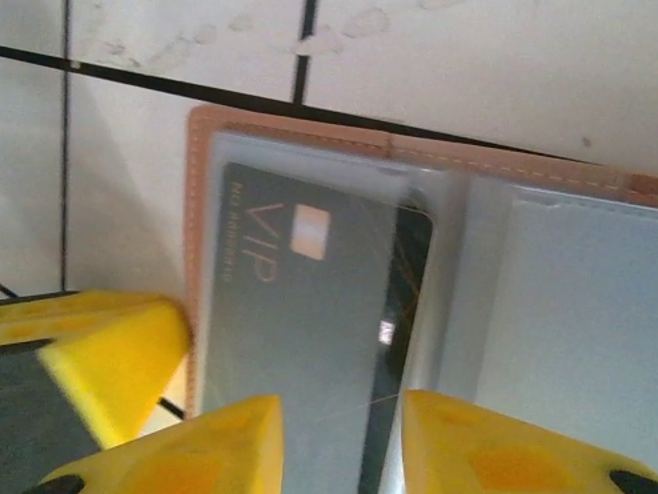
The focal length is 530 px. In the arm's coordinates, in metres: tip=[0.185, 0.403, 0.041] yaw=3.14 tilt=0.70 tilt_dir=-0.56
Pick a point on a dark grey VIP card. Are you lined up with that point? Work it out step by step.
Dark grey VIP card: pixel (304, 289)
Where the gripper would land if lowered vertically: (392, 386)
Gap right in the image ≈ -0.021 m
Gap up in the image ≈ 0.018 m
Image right, in the arm's axes = (cos(yaw), sin(yaw)) = (cos(3.14), sin(3.14)) = (-1.000, 0.002)
Image up, in the arm's axes = (-sin(yaw), cos(yaw)) = (-0.002, -1.000)
Move = gap right × image right + gap up × image up = -0.021 × (-1.000, 0.002) + 0.018 × (-0.002, -1.000) = (0.021, -0.018) m
New position = tip + move = (0.185, 0.403) + (0.021, -0.018) = (0.206, 0.385) m
Length of the move = √(0.021² + (-0.018)²) = 0.028 m
Lined up (within 0.02 m)? 0.028 ≥ 0.02, so no
